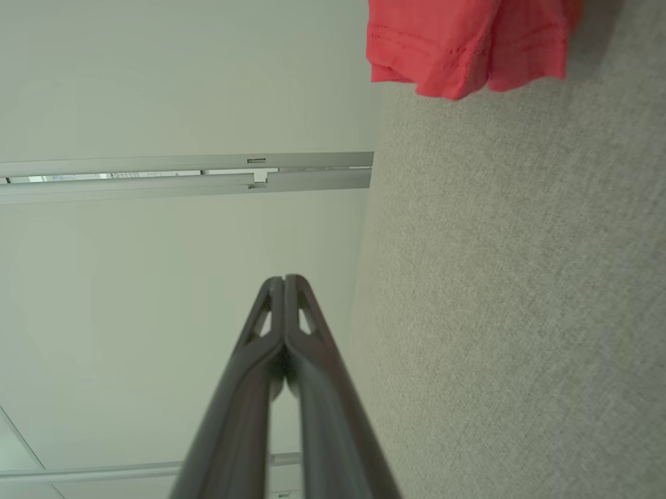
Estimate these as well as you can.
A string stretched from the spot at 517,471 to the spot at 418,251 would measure one hundred fifty-three millimetres.
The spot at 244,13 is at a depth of five hundred forty-three millimetres.
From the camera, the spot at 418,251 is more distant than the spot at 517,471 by one hundred three millimetres.
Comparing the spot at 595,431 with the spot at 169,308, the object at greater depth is the spot at 169,308.
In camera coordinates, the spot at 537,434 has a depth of one hundred eighty-six millimetres.
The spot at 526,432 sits one hundred ninety-three millimetres from the camera.
